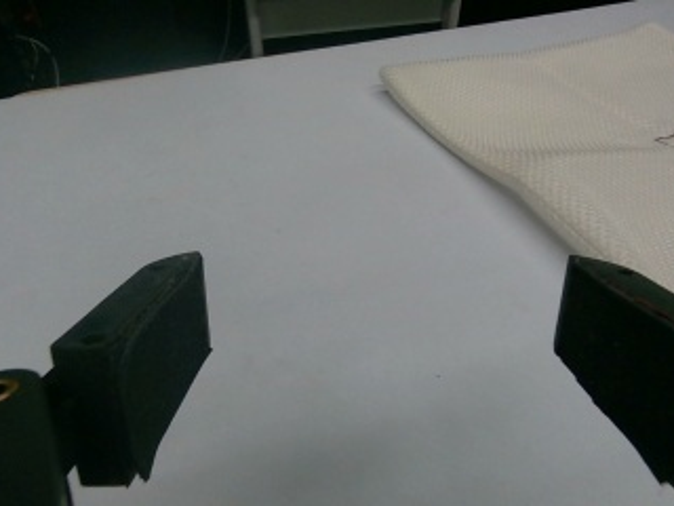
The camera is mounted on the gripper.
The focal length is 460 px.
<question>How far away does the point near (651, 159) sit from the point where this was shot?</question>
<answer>28.4 cm</answer>
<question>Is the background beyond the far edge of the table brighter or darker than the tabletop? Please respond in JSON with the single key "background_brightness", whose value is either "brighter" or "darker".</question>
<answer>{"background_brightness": "darker"}</answer>
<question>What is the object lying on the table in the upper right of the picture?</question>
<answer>It is a cream-coloured piece of textured, mesh-like material.</answer>
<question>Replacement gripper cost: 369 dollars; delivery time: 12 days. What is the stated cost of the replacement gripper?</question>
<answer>The stated cost of the replacement gripper is 369 dollars.</answer>
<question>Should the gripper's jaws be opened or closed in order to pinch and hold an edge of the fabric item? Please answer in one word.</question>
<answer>Closed</answer>
